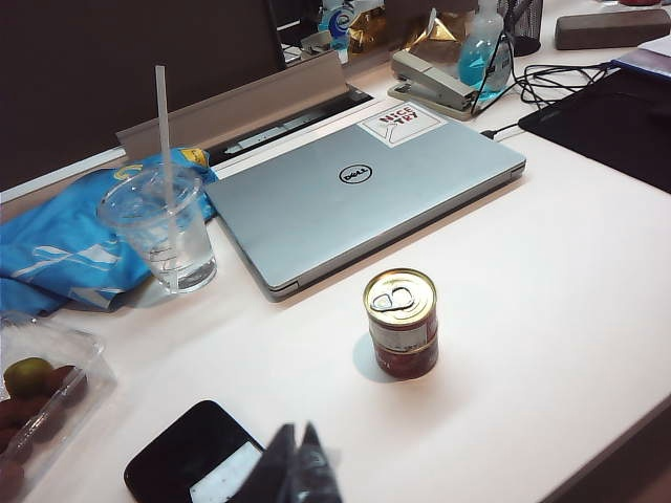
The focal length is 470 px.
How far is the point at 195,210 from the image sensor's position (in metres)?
0.450

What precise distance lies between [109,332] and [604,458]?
1.427 feet

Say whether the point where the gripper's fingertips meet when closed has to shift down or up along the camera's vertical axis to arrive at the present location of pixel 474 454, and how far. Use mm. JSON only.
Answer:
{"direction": "down", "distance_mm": 101}

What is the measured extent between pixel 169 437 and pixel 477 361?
0.245m

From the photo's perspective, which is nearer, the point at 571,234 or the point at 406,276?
the point at 406,276

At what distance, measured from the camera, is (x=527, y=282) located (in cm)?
43.2

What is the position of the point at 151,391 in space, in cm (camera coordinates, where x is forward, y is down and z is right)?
(41.0, 11.9, -16.5)

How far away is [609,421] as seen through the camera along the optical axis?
0.330 m

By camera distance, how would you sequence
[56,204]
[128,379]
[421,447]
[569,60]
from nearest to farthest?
[421,447] → [128,379] → [56,204] → [569,60]

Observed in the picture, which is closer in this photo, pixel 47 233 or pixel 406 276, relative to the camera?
pixel 406 276

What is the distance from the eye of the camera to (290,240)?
0.497 metres

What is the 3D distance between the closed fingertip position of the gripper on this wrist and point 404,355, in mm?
272

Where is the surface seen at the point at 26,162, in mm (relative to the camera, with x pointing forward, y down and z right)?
(679, -128, -451)

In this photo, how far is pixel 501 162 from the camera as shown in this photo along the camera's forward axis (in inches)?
21.21

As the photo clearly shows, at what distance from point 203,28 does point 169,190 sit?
36.8 centimetres

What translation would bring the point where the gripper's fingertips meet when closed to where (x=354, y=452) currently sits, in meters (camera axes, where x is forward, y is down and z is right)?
(0.247, 0.105, 0.017)

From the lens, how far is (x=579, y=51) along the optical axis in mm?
770

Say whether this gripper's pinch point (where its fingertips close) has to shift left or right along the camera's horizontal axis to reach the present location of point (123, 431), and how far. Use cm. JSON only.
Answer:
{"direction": "left", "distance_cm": 16.9}

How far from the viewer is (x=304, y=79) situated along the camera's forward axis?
775 mm

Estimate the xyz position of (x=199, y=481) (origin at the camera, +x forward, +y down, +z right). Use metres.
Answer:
(0.334, 0.160, -0.101)

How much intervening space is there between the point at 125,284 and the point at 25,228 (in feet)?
0.585

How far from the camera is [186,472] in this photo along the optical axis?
340 mm

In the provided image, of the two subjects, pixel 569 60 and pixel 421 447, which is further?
pixel 569 60

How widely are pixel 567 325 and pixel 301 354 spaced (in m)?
0.223

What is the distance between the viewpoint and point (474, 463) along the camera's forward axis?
324 millimetres

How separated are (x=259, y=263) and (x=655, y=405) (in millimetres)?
348

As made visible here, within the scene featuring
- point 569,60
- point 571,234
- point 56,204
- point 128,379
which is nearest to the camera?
point 128,379
